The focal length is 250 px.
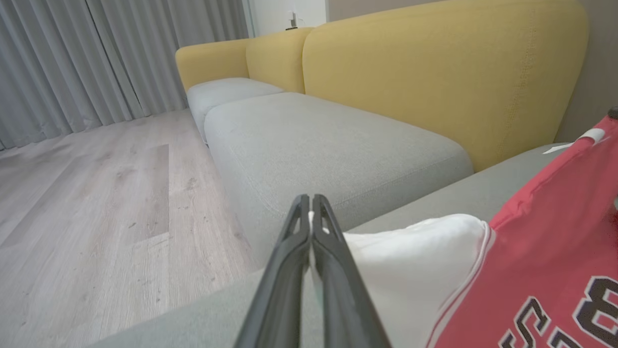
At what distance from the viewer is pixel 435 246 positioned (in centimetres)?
14.1

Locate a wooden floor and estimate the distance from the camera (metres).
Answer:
(89,219), 1.102 metres

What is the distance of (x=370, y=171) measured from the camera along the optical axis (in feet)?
1.728

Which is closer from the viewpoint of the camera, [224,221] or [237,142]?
[237,142]

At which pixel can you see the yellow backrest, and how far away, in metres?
(441, 67), 0.690 metres

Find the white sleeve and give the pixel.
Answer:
[416,264]

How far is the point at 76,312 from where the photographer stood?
2.219 feet

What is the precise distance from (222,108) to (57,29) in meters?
2.636

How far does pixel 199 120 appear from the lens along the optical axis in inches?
59.32

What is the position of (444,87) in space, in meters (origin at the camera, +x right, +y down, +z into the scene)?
(0.383, -0.245, 0.693)

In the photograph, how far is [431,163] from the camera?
0.564 m

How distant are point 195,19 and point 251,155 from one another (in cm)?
303.6

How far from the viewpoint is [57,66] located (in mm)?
2433

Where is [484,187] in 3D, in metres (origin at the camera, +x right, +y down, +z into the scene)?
(0.298, 0.022, 0.407)

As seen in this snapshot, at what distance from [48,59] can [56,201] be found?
210.8 cm

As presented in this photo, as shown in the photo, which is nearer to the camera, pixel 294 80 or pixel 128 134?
pixel 294 80

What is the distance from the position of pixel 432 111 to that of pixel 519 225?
632 millimetres

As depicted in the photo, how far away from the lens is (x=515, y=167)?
1.508ft

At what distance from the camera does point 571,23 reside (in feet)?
1.724

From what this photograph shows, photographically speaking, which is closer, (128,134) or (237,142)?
(237,142)
